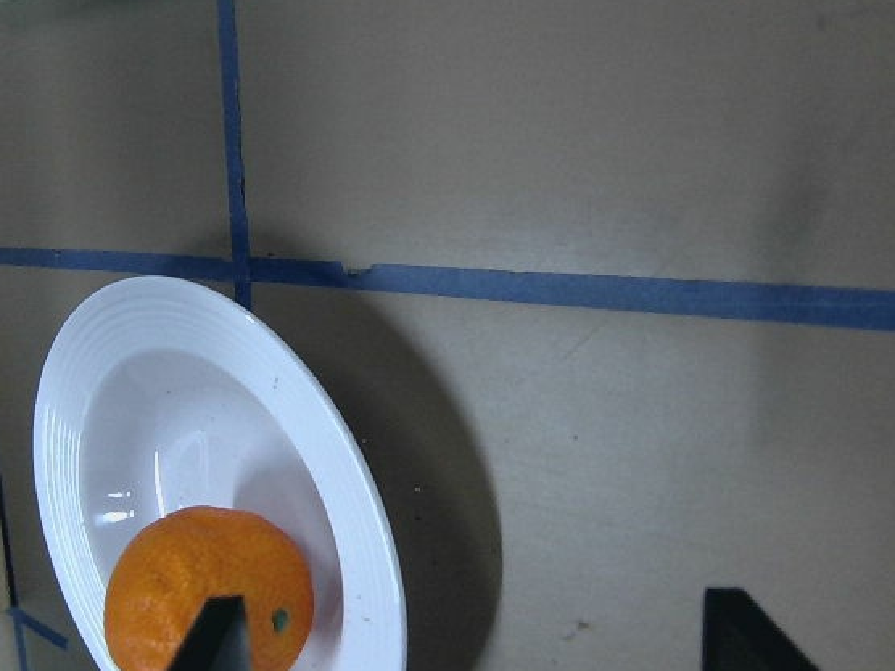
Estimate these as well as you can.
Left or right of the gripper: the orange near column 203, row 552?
Left
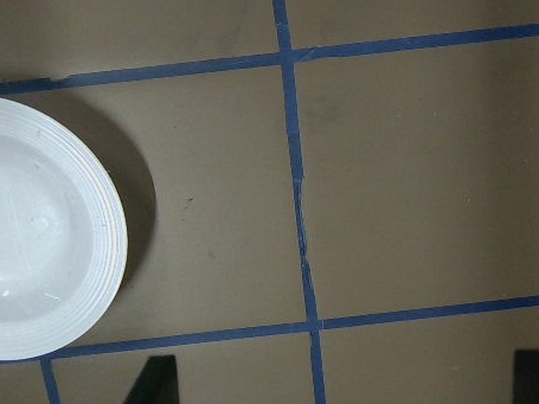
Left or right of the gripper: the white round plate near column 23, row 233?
Left
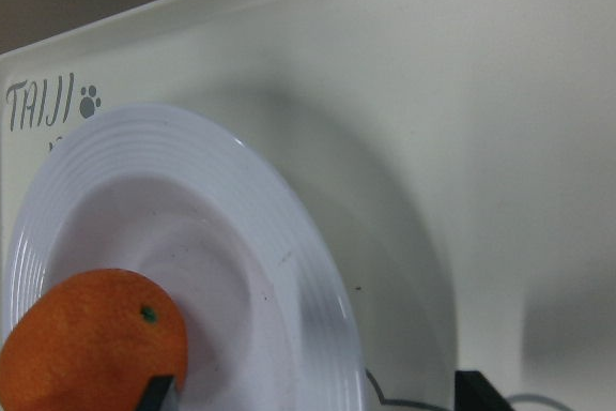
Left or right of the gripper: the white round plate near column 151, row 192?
Left
